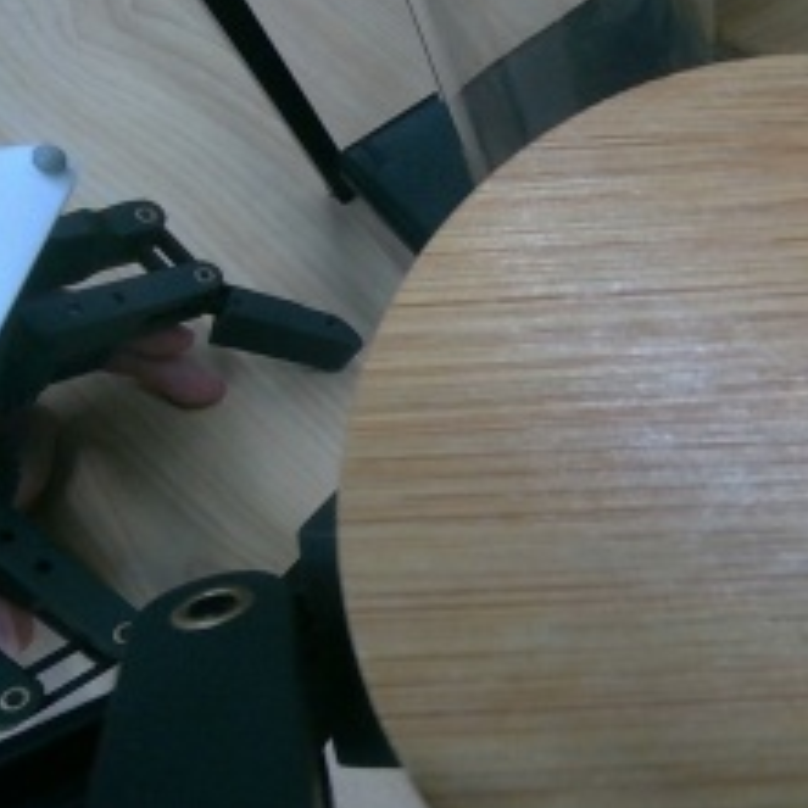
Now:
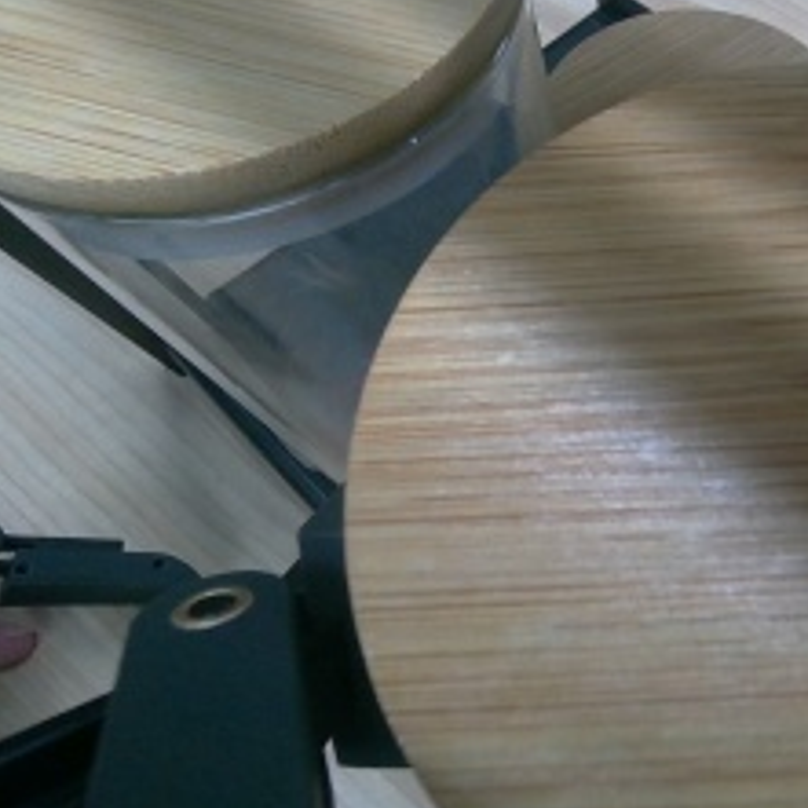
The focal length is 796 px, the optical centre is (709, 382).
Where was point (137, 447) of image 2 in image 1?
[306, 256]
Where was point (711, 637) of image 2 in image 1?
moved
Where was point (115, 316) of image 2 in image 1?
[306, 133]
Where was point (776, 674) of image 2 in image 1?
moved
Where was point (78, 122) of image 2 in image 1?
out of view
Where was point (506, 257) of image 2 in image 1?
moved
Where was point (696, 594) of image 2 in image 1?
moved
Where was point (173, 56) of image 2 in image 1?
out of view
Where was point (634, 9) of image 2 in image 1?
out of view
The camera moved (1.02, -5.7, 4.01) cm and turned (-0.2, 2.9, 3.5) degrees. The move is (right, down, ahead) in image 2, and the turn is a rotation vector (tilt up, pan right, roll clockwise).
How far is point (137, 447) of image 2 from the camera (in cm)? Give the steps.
In image 1: (306, 256)
Lens distortion: small
With the camera's turn undone = (306, 256) rotated by (0.2, -2.9, -3.5) degrees = (246, 276)
Disparity in y = 276 − 447 = -171 px
Pixels from centre = 276 − 382 = -106 px
Depth = (focal length × move down − pixels from centre × move ahead) ÷ disparity = (796 × (-5.7) − (-106) × 4.01) ÷ (-171) = (-4537.2 − (-425.06)) ÷ (-171) = -4112.14 ÷ (-171) = 24.0 cm
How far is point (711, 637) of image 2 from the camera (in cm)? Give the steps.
In image 1: it moved, so can't triangulate
Depth by eye ≈ 5.8 cm
